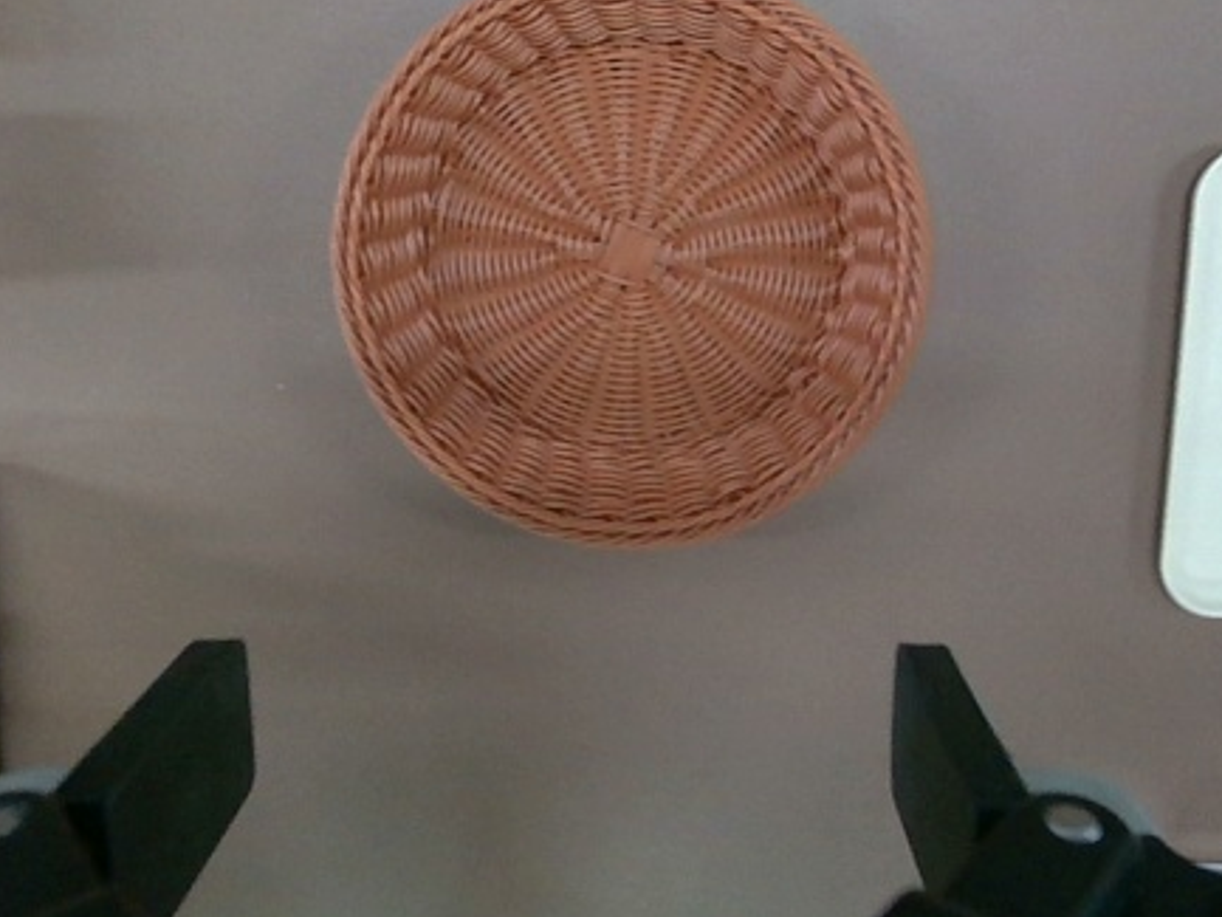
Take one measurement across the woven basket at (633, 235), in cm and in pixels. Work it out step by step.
Actual span ≈ 29.1 cm
Opposite edges: (334, 251), (927, 251)
Apparent span = 927 - 334 = 593 px
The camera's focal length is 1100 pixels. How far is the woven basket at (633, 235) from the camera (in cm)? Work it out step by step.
Depth = focal length · actual span / apparent span = 1100 · 29.1 / 593 = 54.0 cm
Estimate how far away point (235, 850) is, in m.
0.650
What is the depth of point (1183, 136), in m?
0.580
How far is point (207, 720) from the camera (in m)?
0.134
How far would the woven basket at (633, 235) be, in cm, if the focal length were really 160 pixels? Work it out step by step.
Depth = focal length · actual span / apparent span = 160 · 29.1 / 593 = 7.9 cm
